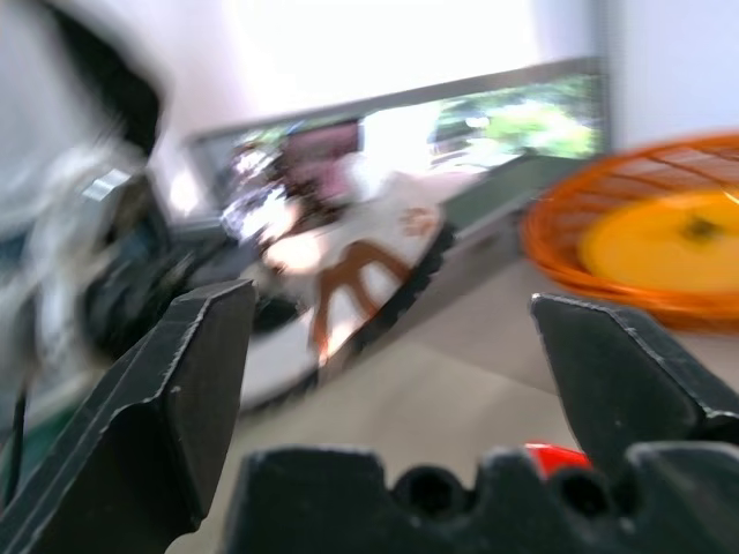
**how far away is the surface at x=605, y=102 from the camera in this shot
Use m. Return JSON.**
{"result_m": 0.693}

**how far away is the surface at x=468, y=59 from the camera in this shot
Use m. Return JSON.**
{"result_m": 0.781}

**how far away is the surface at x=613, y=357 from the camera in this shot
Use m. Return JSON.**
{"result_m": 0.075}

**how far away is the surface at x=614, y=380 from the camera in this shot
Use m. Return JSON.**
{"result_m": 0.075}

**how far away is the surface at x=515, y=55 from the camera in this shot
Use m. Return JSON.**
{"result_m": 0.734}

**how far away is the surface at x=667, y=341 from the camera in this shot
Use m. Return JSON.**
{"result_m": 0.070}

